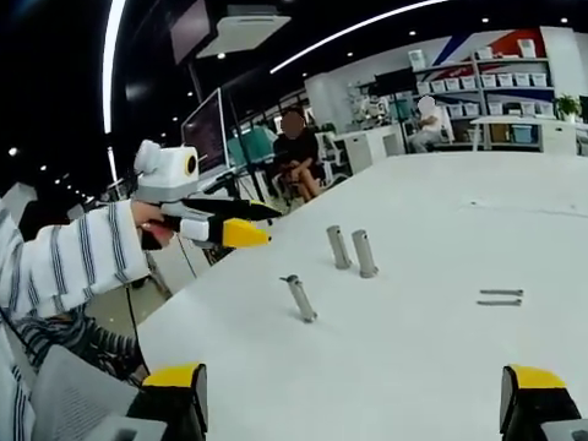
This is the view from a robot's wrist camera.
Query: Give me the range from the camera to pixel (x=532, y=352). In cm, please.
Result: 13.0 cm.
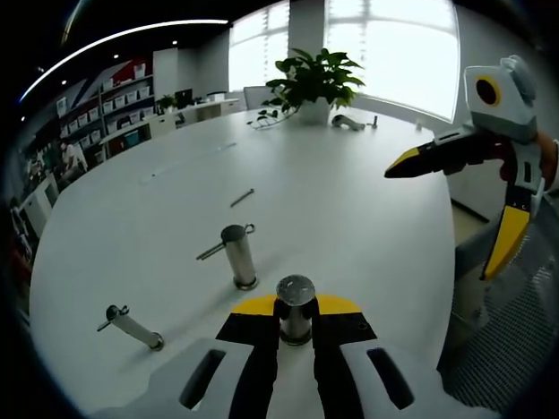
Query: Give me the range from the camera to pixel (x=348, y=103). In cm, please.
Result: 78.6 cm.
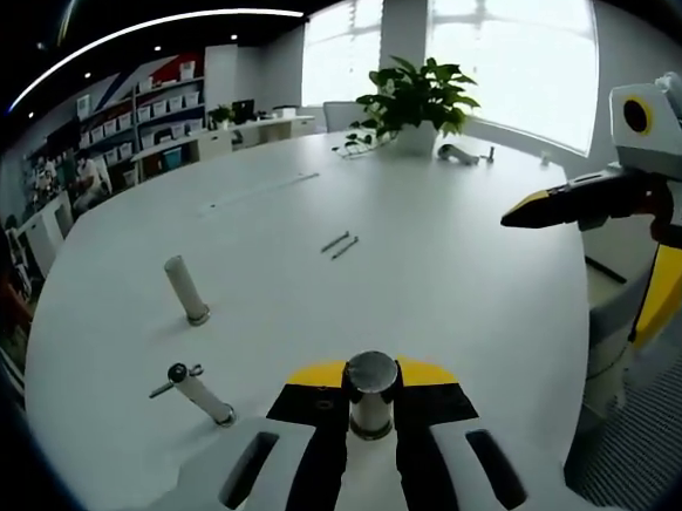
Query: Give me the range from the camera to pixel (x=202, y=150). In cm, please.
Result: 224.5 cm.
